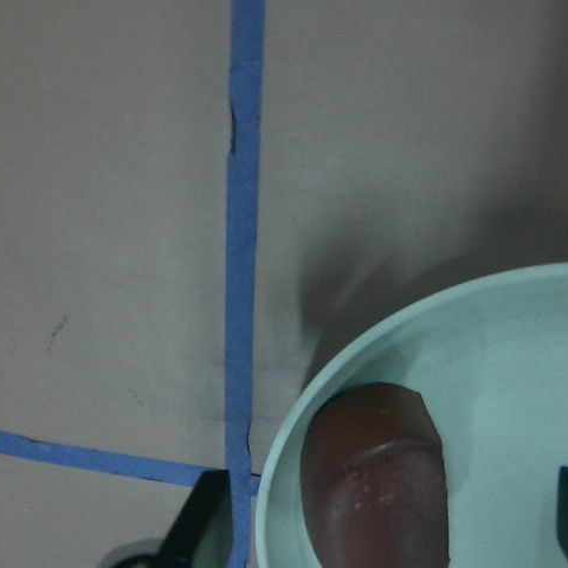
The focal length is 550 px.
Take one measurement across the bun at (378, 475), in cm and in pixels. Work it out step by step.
Physical size ≈ 4.2 cm
Edges: (301, 475), (445, 475)
Apparent size = 445 - 301 = 144 px
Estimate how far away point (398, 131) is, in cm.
15.9
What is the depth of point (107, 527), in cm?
22.3
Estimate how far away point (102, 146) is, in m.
0.174
